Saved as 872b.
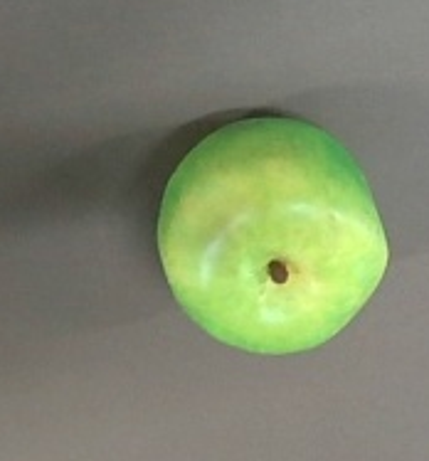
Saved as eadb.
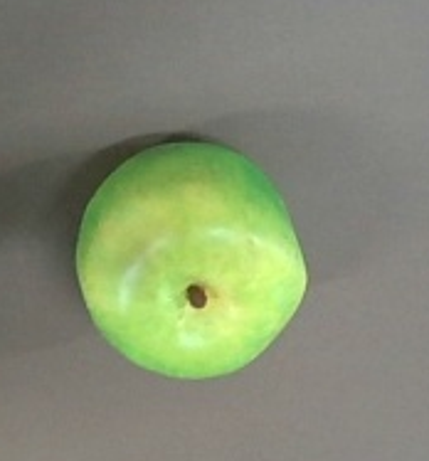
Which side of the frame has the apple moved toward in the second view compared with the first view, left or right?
left
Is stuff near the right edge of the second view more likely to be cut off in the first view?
yes
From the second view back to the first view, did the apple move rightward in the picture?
yes
